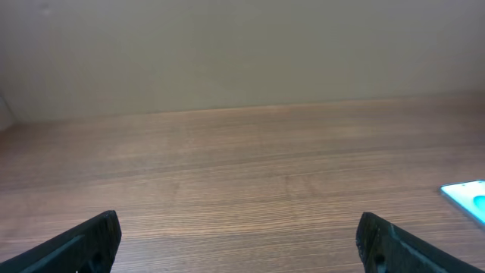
Measured only along the gripper's pointing direction, how far away from the fingertips is the phone at column 465, row 193?
a. 18.2 centimetres b. 35.8 centimetres
a.
Relative to the hand, does the phone at column 465, row 193 fall on the left or right?
a. right b. left
a.
